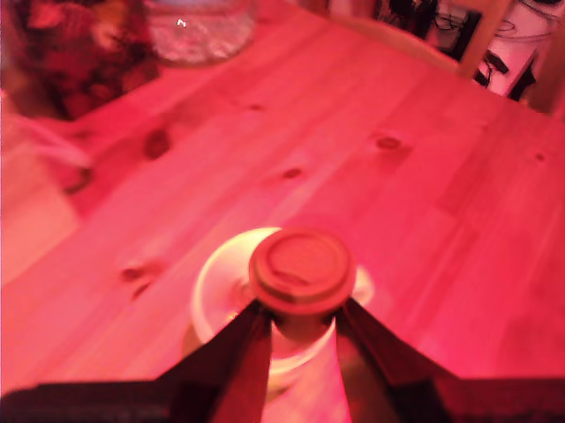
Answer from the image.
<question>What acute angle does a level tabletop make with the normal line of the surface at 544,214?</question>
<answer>90 degrees</answer>
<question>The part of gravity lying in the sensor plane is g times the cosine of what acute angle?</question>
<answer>54 degrees</answer>
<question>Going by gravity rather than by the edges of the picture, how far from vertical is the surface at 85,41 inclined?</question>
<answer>4 degrees</answer>
